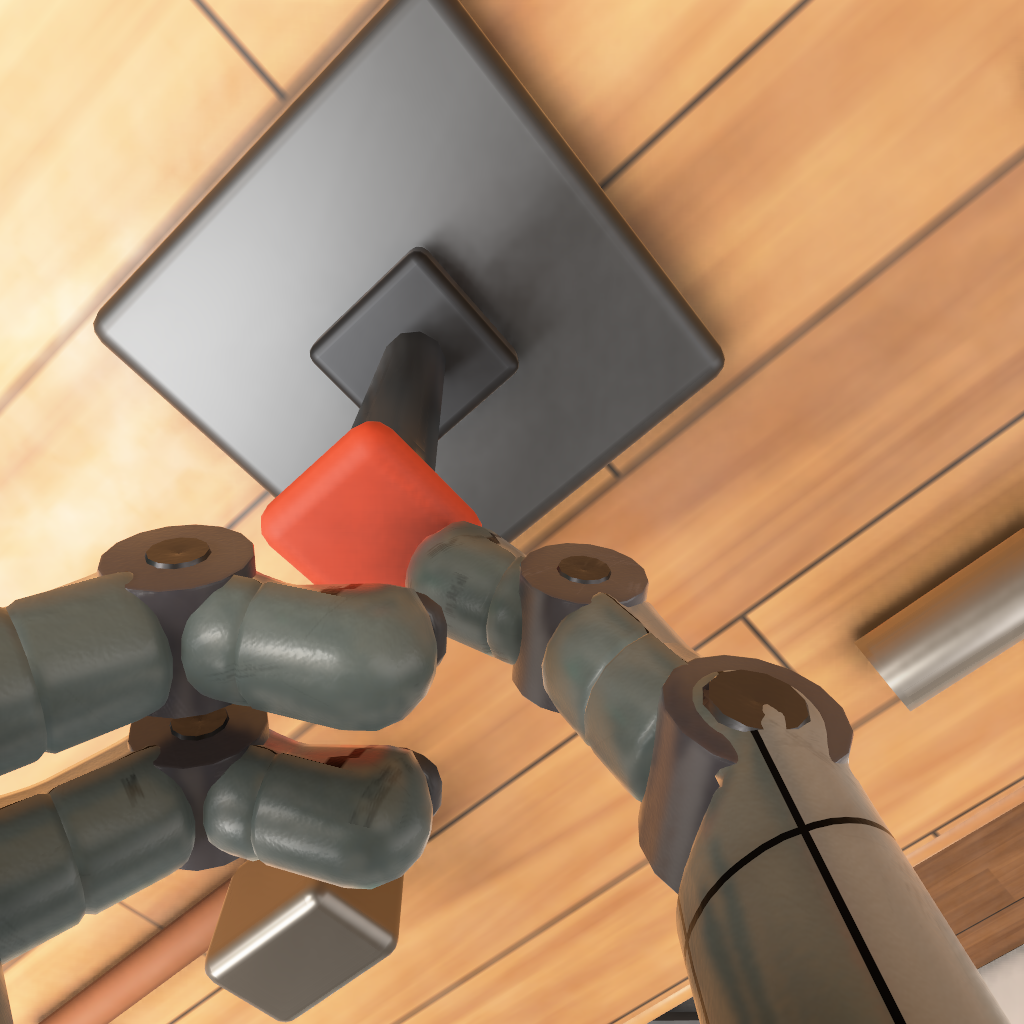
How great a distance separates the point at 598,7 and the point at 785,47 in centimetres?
6.4

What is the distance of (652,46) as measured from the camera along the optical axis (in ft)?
0.843

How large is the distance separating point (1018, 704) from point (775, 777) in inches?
15.07

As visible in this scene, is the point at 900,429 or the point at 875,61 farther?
the point at 900,429

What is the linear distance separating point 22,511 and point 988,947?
1.993 meters

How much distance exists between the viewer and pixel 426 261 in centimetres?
23.9

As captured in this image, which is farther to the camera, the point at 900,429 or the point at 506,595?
the point at 900,429

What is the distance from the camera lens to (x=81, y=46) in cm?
24.8

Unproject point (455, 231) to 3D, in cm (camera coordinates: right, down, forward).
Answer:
(-1.8, -9.1, 25.3)

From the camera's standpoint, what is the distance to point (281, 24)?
0.816 ft

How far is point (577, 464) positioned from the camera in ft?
0.946

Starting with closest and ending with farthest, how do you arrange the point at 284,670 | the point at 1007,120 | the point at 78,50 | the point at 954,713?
1. the point at 284,670
2. the point at 78,50
3. the point at 1007,120
4. the point at 954,713

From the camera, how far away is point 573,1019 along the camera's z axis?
0.456m

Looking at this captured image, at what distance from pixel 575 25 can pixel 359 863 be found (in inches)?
10.24

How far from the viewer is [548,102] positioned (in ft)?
0.859

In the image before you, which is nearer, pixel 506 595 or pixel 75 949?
pixel 506 595

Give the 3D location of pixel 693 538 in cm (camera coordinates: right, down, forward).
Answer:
(7.7, 1.1, 33.2)

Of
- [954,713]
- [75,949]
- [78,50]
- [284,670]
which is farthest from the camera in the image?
[75,949]

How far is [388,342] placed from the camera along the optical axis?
0.247 metres

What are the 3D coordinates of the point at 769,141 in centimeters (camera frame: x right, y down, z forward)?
(8.9, -12.8, 27.0)

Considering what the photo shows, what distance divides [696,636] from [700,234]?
0.563 ft

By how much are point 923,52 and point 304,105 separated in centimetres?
20.4

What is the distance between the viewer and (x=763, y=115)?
0.876 feet
